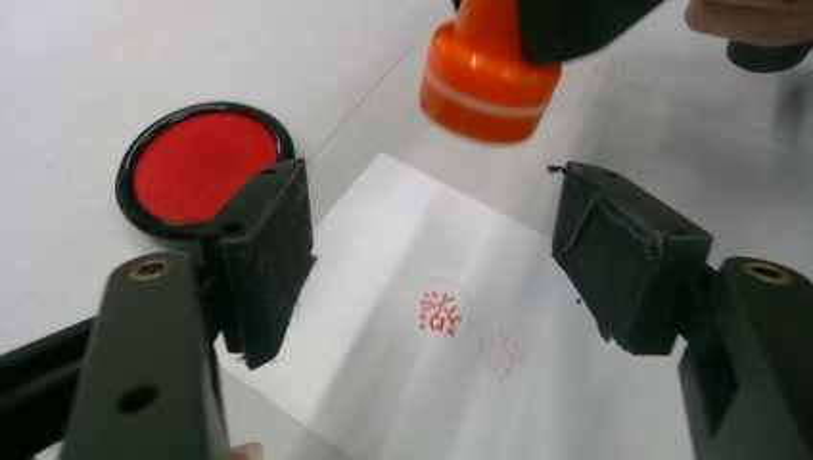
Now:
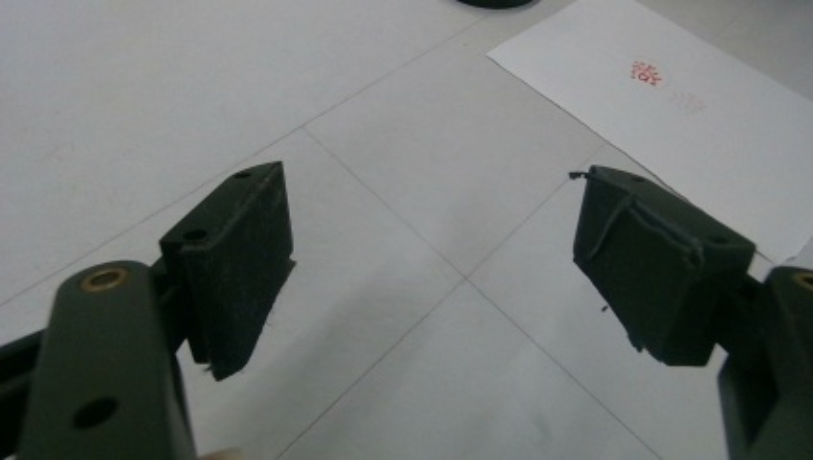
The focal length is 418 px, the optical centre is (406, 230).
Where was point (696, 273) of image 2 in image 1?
on the gripper
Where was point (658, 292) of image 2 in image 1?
on the gripper
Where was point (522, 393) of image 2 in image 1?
out of view
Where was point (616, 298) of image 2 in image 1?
on the gripper
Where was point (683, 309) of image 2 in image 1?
on the gripper
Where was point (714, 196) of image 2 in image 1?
out of view
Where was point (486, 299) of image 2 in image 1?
out of view
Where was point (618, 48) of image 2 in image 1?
[401, 272]
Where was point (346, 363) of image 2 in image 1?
out of view
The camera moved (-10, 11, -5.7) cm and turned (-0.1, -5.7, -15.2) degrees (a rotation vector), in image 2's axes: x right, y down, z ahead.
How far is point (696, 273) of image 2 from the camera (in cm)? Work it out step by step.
Match in image 1: it moves with the camera, so can't triangulate
Depth ≈ 7.0 cm
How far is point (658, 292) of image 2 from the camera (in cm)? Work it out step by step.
Match in image 1: it moves with the camera, so can't triangulate
Depth ≈ 7.8 cm
